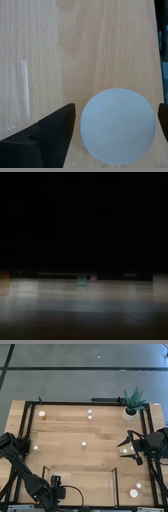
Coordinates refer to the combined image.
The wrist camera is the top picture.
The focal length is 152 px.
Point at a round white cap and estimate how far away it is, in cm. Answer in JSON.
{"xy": [117, 126], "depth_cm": 8.8}
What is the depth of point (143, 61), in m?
0.16
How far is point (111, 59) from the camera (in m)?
0.16
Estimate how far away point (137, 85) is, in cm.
15.8
